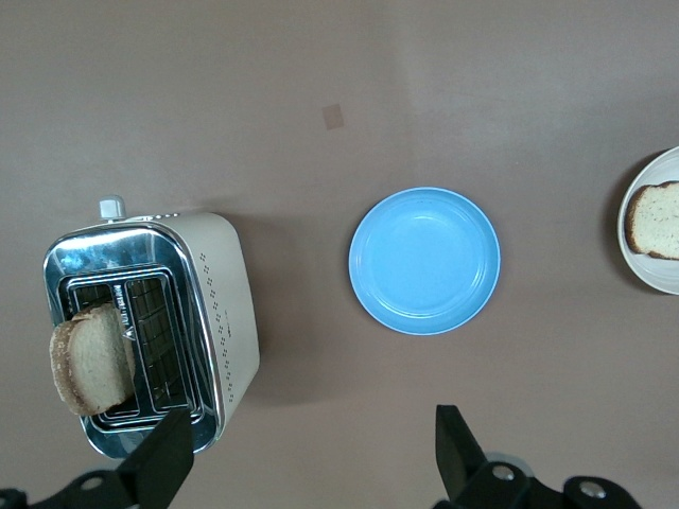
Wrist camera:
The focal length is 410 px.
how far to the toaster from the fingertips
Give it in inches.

11.0 in.

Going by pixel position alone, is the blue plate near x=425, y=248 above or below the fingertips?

Above.

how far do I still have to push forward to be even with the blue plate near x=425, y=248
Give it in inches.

15.6 in.

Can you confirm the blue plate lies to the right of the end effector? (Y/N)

Y.

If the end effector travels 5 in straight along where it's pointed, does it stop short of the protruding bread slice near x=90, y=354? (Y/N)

Y.

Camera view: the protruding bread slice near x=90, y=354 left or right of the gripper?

Left.

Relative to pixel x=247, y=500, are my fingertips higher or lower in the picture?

Higher.

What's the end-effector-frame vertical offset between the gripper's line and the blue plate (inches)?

1.6 in up.

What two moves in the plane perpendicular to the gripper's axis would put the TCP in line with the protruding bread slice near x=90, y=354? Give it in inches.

8.9 in left, then 1.8 in down.

